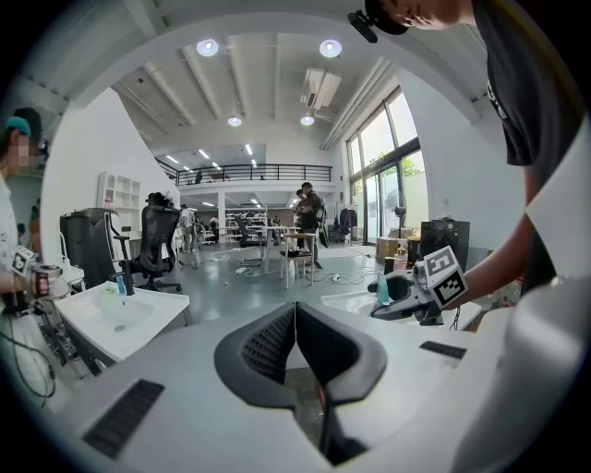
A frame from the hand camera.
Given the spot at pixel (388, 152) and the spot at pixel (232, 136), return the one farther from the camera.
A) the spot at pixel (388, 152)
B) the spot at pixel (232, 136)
B)
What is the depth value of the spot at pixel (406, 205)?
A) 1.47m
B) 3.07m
B)
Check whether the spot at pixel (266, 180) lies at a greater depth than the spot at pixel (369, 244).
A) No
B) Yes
B)
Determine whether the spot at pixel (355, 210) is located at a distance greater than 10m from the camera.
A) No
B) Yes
A)
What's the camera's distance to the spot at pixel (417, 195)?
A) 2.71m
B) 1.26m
A)
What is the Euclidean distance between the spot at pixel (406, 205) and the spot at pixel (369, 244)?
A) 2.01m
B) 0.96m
A)
